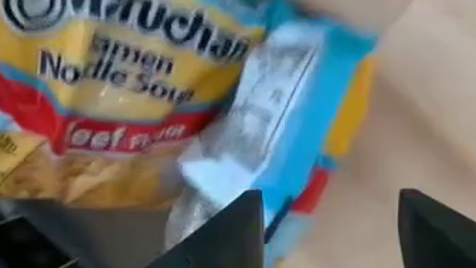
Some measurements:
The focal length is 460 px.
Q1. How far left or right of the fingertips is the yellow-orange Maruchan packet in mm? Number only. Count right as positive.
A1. -86

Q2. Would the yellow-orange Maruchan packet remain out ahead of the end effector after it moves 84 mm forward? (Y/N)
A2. N

